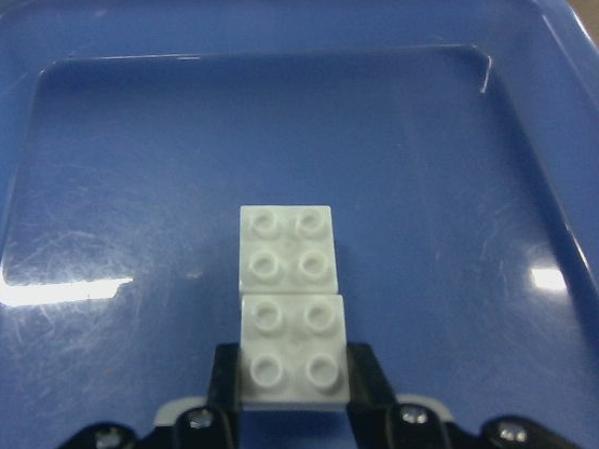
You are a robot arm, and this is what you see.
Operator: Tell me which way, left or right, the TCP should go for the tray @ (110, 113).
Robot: The answer is left.
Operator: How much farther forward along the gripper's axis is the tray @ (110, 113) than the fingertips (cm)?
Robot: I'd say 7.4cm.
